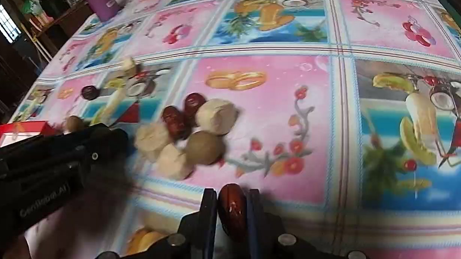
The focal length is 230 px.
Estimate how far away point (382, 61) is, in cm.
16.0
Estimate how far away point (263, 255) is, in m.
0.07
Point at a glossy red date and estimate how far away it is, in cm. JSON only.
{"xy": [232, 214], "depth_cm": 11.2}
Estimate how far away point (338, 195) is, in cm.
11.9
